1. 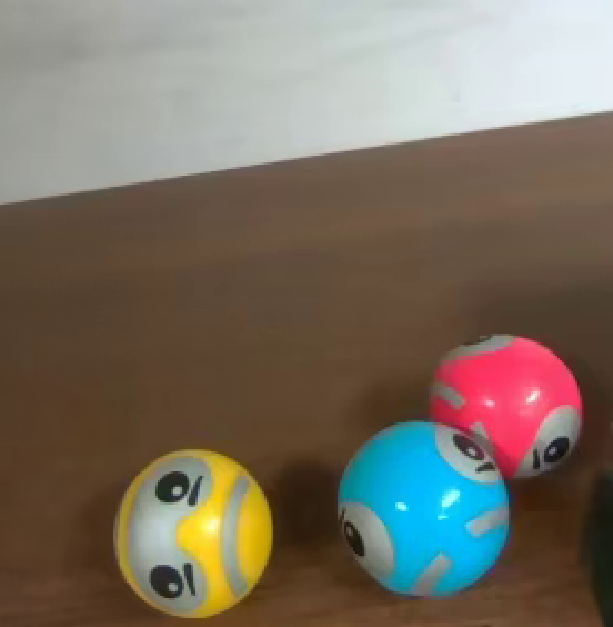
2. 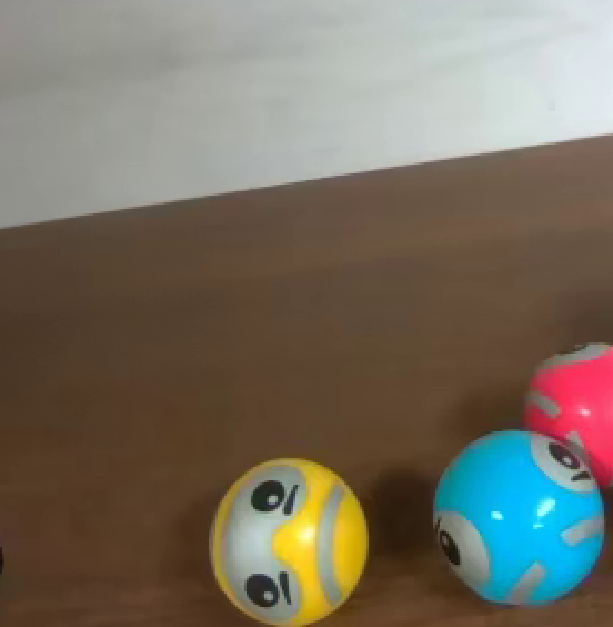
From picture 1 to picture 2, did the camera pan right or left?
Left.
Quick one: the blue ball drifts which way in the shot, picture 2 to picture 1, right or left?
Left.
